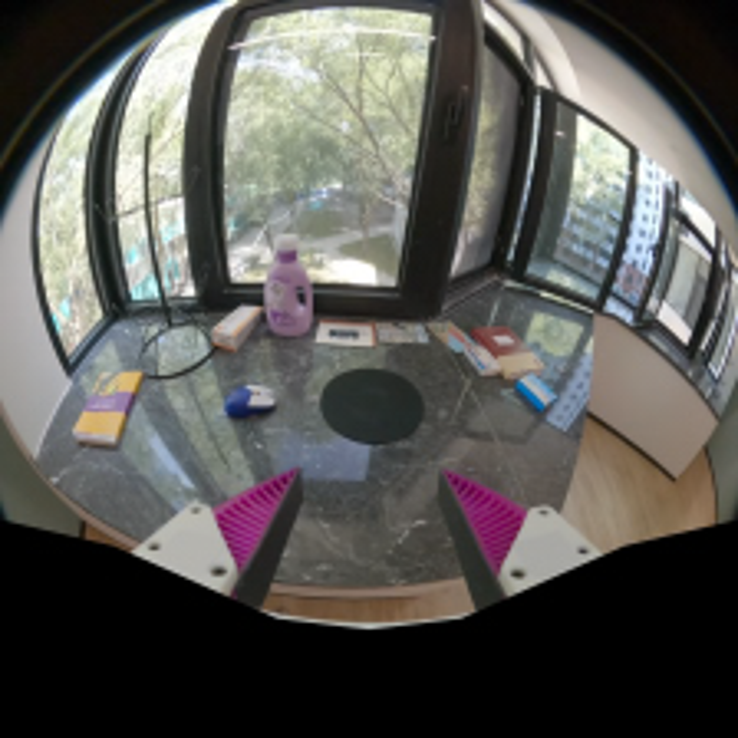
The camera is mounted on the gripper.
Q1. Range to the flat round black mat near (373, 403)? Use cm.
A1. approximately 60.7 centimetres

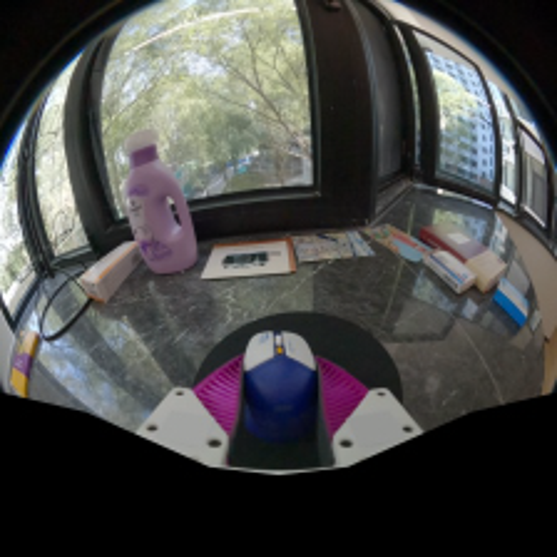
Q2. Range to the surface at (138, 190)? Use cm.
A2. approximately 27.8 centimetres

